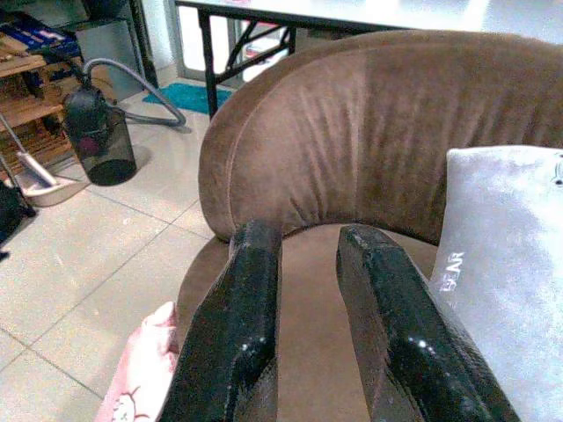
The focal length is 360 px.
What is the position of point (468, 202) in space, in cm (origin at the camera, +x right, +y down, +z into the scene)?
(27.3, -0.6, 52.1)

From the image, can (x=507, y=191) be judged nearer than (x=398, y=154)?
Yes

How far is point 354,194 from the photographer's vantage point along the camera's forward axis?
702 mm

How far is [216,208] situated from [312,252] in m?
0.191

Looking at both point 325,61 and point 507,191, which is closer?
point 507,191

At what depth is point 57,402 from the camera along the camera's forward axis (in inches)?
32.07

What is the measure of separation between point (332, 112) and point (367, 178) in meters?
0.143

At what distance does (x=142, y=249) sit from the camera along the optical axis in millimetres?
1181

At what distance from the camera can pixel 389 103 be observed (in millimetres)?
651

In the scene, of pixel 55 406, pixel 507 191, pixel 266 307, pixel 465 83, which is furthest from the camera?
pixel 55 406

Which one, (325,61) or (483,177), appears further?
(325,61)

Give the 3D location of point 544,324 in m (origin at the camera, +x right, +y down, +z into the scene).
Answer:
(0.281, 0.126, 0.380)

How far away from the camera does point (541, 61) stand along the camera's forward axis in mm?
589

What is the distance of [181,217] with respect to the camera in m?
1.297

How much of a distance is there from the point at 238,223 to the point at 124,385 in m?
0.294

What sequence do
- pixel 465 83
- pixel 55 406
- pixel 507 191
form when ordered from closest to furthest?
1. pixel 507 191
2. pixel 465 83
3. pixel 55 406

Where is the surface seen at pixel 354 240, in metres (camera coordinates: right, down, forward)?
(0.018, 0.008, 0.086)

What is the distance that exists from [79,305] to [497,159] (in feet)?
3.528

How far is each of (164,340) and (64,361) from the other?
0.495m

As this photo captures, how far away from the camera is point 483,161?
547 millimetres

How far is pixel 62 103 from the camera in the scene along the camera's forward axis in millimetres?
1503

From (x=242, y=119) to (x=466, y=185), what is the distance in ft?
1.228

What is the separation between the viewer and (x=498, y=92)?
0.597 meters
